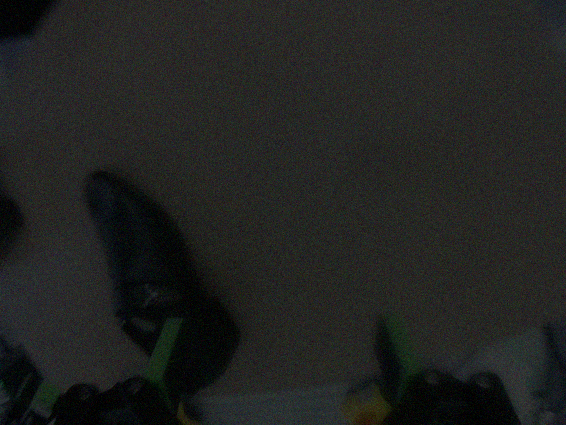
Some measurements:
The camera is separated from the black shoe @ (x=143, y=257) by 34.5 cm.
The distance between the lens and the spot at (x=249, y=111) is 30.9 cm.
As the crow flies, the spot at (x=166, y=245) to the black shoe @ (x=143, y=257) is 2.8 cm.
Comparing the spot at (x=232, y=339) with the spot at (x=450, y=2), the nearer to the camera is the spot at (x=450, y=2).
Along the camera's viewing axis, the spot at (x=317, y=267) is 34.0 cm out.
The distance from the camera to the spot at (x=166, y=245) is 35.8 cm.
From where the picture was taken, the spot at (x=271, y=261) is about 35.6 cm away.
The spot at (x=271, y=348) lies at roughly 39.8 cm from the camera.
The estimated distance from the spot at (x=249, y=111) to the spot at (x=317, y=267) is 16.2 cm.
